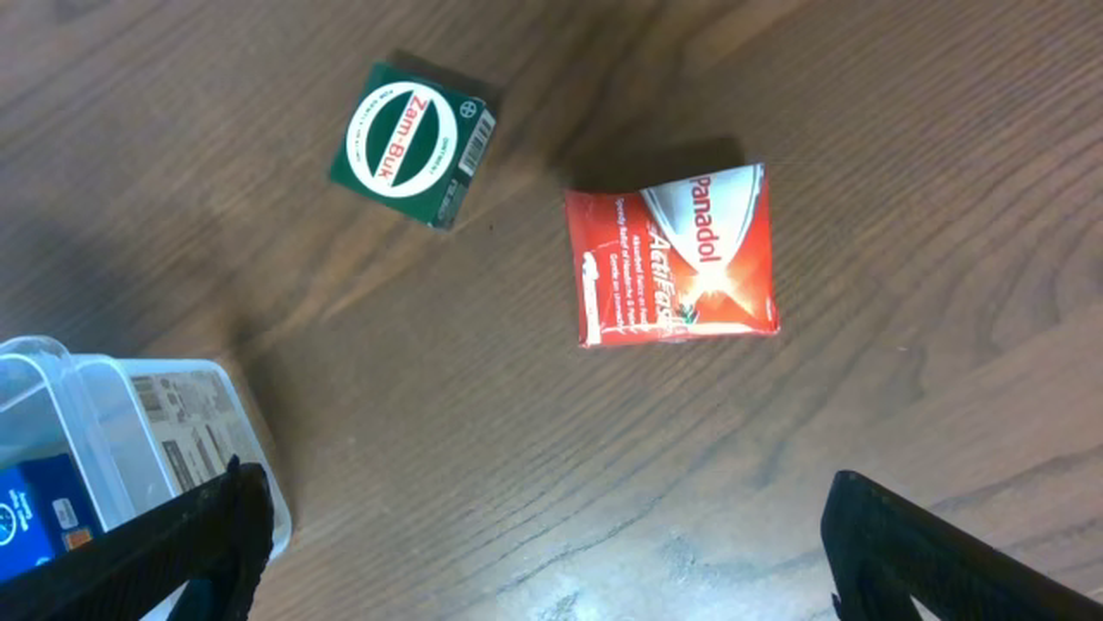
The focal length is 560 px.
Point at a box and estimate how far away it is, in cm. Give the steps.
Location: (419, 130)
Edges: (352, 118), (474, 170)
Apparent size = sqrt((474 - 352)^2 + (170 - 118)^2) = 133 px
Physical size: about 6.4 cm
Depth = focal length * physical size / apparent size = 560 * 6.4 / 133 = 26.9 cm
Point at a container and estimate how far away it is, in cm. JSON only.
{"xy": [147, 420], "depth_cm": 24.1}
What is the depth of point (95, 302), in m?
0.321
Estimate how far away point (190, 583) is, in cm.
8.3
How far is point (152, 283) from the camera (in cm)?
31.5
